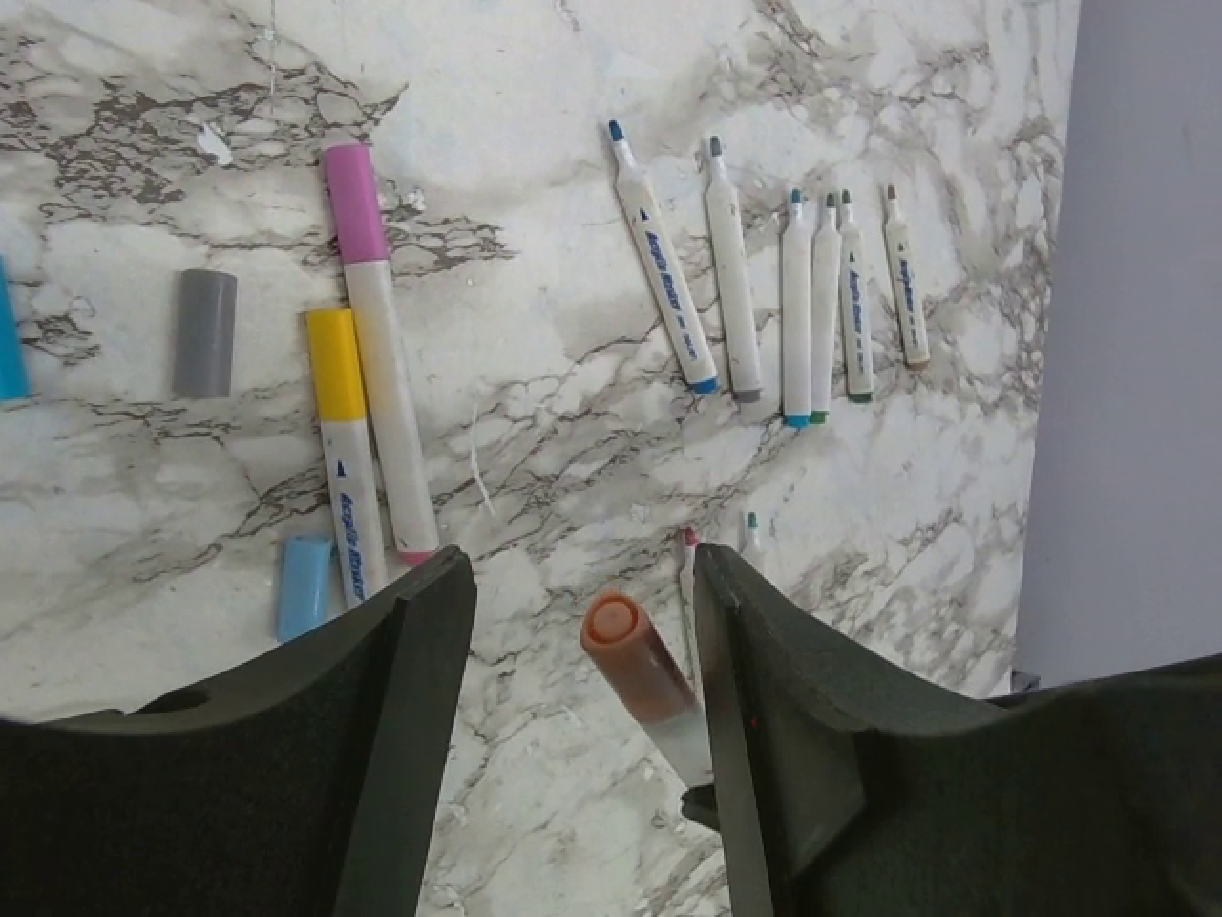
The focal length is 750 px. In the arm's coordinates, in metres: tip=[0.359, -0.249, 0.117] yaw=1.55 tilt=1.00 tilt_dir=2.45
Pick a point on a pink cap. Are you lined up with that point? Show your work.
Pink cap: pixel (354, 201)
Going straight down, the gripper lands at: (368, 499)
Error right in the picture ≈ -0.001 m
Error up in the picture ≈ 0.082 m
Picture right, in the arm's axes = (cos(yaw), sin(yaw)) = (cos(1.55), sin(1.55)) = (0.021, 1.000)
Picture up, in the arm's axes = (-sin(yaw), cos(yaw)) = (-1.000, 0.021)
Move = error right × picture right + error up × picture up = -0.001 × (0.021, 1.000) + 0.082 × (-1.000, 0.021) = (-0.082, 0.001) m
New position = tip + move = (0.359, -0.249) + (-0.082, 0.001) = (0.277, -0.248) m
Length of the move = √((-0.082)² + 0.001²) = 0.082 m
Lined up (within 0.02 m)? 0.082 ≥ 0.02, so no
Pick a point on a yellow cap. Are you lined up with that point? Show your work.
Yellow cap: pixel (335, 363)
Going straight down, the gripper lands at: (368, 499)
Error right in the picture ≈ -0.007 m
Error up in the picture ≈ 0.039 m
Picture right, in the arm's axes = (cos(yaw), sin(yaw)) = (cos(1.55), sin(1.55)) = (0.021, 1.000)
Picture up, in the arm's axes = (-sin(yaw), cos(yaw)) = (-1.000, 0.021)
Move = error right × picture right + error up × picture up = -0.007 × (0.021, 1.000) + 0.039 × (-1.000, 0.021) = (-0.039, -0.006) m
New position = tip + move = (0.359, -0.249) + (-0.039, -0.006) = (0.320, -0.255) m
Length of the move = √((-0.039)² + (-0.006)²) = 0.039 m
Lined up (within 0.02 m)? 0.039 ≥ 0.02, so no
